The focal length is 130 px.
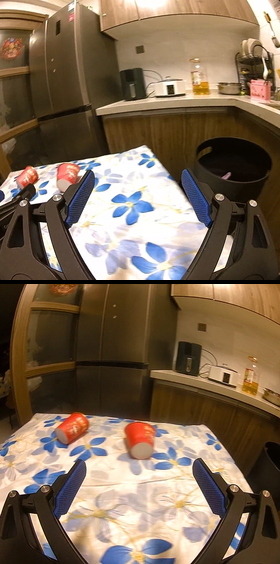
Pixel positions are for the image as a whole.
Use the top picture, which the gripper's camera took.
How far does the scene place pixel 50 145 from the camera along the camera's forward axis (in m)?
1.083

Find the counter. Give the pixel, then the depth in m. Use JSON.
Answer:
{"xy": [161, 103], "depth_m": 0.795}

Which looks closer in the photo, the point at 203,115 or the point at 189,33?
the point at 203,115

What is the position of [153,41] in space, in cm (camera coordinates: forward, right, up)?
(109.4, 14.6, 103.1)

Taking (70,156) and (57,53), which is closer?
(57,53)

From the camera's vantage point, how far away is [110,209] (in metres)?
0.258

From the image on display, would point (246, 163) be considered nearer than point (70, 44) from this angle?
Yes

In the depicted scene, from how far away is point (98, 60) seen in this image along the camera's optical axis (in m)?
0.907

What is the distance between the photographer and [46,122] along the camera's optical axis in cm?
98.3

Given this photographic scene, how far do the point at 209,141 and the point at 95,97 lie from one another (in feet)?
2.796

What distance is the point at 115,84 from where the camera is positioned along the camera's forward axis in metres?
1.221

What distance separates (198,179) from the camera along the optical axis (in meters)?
0.269

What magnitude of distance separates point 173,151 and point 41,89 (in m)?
1.226

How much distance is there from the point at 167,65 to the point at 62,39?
1.023 metres

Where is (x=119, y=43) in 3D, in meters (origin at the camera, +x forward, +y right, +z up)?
(1.172, -0.234, 1.094)

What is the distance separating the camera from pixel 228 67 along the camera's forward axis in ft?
3.230

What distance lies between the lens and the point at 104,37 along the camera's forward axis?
946mm

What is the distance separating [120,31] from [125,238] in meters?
1.455
